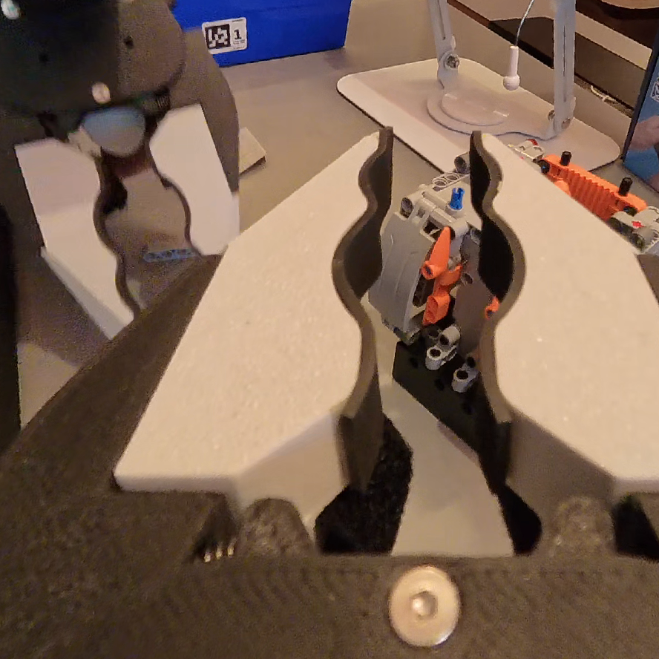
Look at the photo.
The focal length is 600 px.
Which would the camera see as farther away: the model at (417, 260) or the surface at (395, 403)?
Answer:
the surface at (395, 403)
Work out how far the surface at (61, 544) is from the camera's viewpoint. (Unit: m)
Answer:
0.068 m
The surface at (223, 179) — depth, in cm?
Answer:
25.7 cm
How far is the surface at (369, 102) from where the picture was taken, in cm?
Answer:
49.4 cm
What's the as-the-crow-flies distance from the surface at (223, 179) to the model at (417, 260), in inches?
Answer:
3.5 in
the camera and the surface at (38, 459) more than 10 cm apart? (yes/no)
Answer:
no
